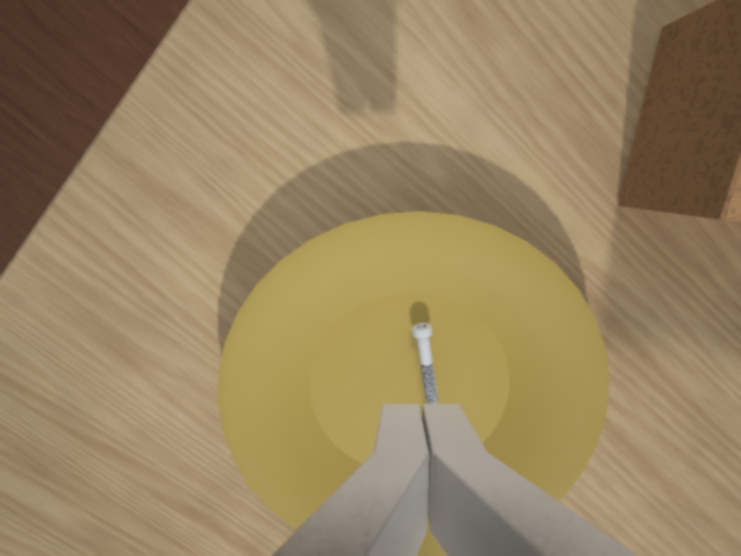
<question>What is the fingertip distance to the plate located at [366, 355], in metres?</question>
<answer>0.070 metres.</answer>
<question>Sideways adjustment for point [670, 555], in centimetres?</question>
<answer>Right 13.2 centimetres.</answer>
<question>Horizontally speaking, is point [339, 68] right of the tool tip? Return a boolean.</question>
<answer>False</answer>
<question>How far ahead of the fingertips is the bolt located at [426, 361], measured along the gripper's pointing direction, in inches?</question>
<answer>2.4 inches.</answer>
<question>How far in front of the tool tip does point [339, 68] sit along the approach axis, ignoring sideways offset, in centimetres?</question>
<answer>6.7 centimetres.</answer>
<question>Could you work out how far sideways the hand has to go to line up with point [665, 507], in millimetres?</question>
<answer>Right 124 millimetres.</answer>
